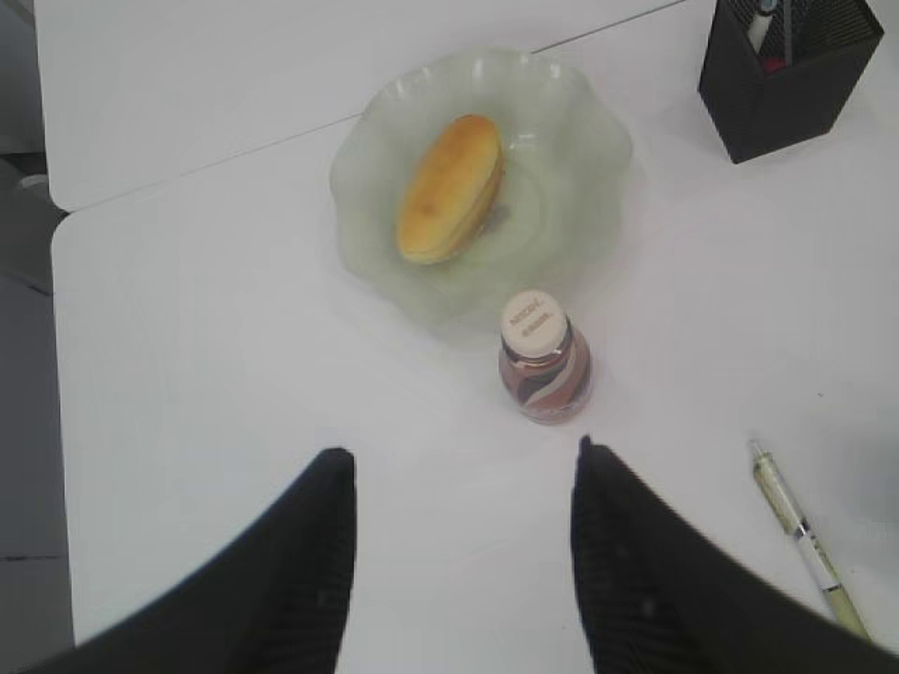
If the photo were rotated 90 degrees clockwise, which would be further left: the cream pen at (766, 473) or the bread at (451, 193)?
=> The cream pen.
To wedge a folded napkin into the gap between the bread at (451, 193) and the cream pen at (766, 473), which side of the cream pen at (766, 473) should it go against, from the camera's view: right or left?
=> Left.
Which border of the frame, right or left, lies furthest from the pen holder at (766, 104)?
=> Left.
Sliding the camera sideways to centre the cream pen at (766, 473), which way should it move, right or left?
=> Right.
